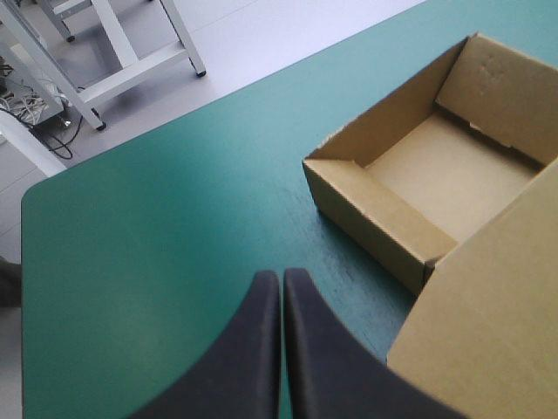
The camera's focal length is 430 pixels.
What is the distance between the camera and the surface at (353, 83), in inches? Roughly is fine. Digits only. 28
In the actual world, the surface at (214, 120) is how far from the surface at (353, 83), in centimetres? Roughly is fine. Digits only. 24
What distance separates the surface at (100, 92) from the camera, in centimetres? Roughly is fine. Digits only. 197
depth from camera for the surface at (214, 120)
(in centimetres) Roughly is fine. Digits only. 74
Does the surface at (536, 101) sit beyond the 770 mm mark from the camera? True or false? false
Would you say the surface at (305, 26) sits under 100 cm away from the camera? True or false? false
